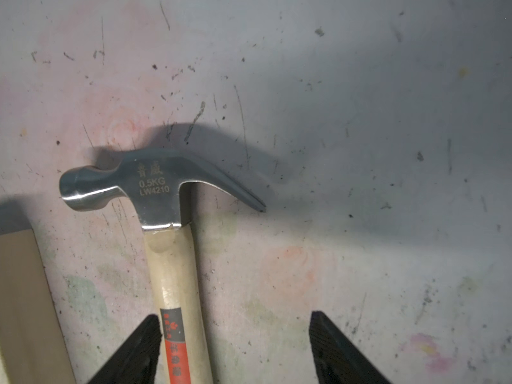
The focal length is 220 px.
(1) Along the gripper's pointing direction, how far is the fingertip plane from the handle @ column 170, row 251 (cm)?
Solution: For the fingertips to be even with the handle @ column 170, row 251, the arm must advance 4.8 cm.
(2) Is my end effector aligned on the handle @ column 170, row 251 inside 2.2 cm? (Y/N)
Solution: N
